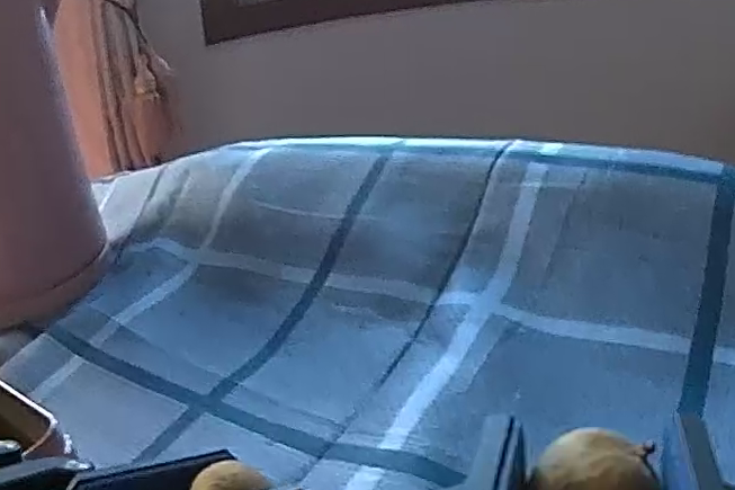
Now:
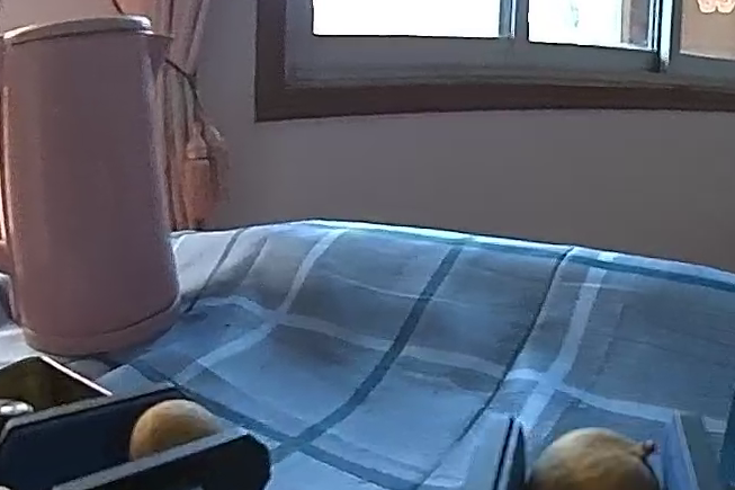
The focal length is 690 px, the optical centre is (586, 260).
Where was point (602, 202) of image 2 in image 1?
[579, 88]
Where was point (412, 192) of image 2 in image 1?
[378, 96]
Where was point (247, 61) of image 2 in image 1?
out of view
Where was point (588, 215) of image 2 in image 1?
[565, 103]
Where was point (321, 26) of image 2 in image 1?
out of view
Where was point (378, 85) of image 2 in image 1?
out of view
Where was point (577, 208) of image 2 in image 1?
[554, 97]
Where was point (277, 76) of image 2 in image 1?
out of view
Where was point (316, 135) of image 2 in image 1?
[271, 51]
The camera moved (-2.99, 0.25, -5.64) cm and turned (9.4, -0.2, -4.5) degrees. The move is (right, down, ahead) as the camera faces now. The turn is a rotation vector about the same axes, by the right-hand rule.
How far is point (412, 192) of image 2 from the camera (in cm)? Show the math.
Same point in image 1: (378, 96)
Lens distortion: too large to triangulate
Estimated depth ≈ 137.5 cm
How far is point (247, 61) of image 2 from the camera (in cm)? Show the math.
Same point in image 1: out of view, so can't triangulate
Estimated depth ≈ 106.9 cm
